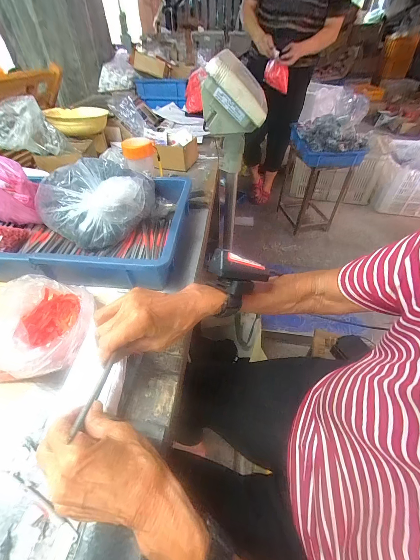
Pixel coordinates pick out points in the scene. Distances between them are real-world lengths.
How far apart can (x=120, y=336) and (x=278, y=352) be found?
3.049 ft

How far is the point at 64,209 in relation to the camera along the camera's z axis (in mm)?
393

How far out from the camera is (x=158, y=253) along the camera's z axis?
41.9 cm

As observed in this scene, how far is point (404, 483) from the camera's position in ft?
0.636

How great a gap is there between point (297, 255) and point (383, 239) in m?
0.655

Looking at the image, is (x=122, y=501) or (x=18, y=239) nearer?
(x=122, y=501)

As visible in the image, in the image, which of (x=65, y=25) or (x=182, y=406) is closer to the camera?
(x=182, y=406)

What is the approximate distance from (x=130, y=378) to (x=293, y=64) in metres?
1.485

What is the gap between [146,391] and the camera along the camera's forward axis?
0.319m

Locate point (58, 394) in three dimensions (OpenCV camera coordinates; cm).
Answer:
(-19.6, 14.8, 32.1)

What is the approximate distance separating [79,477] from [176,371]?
0.170 m

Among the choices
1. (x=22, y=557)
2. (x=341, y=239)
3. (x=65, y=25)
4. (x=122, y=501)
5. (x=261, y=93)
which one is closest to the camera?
(x=122, y=501)

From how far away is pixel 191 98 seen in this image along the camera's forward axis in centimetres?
119.4

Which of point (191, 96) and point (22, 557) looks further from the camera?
point (191, 96)

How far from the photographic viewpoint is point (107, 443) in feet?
0.624

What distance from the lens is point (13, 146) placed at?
2.135 ft

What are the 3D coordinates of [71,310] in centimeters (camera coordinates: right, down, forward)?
(-20.0, 4.4, 35.6)

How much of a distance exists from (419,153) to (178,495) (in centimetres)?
228.3

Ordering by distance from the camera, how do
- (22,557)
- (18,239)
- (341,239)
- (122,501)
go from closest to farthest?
1. (122,501)
2. (22,557)
3. (18,239)
4. (341,239)

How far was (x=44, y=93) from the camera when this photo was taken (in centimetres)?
97.1

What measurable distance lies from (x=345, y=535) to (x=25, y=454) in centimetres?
33.4

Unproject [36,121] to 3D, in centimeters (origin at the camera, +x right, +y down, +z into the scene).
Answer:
(-47.0, -42.9, 67.2)

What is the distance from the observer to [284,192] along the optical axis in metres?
1.840
